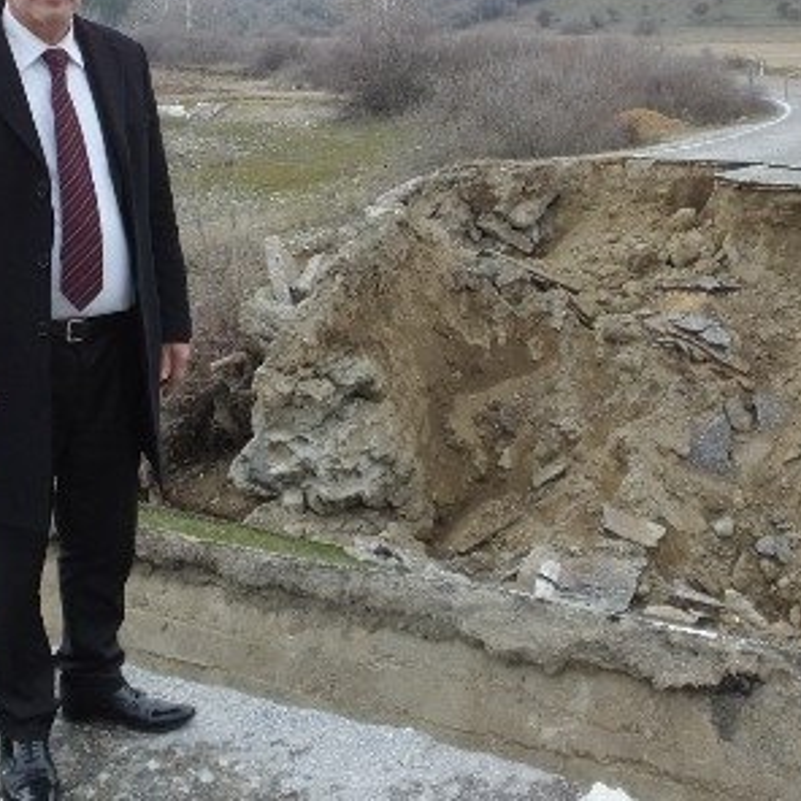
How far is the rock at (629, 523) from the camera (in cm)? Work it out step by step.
Edges: (601, 516), (663, 538)
Actual size ≈ 39.5 cm
Apparent size = √((663 - 601)² + (538 - 516)²) = 66 px
Focal length ≈ 1330 px
Depth = focal length × actual size / apparent size = 1330 × 39.5 / 66 = 796.0 cm
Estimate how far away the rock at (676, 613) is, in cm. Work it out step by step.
Edges: (644, 607), (701, 621)
Actual size ≈ 32.1 cm
Apparent size = √((701 - 644)² + (621 - 607)²) = 59 px
Depth = focal length × actual size / apparent size = 1330 × 32.1 / 59 = 723.6 cm
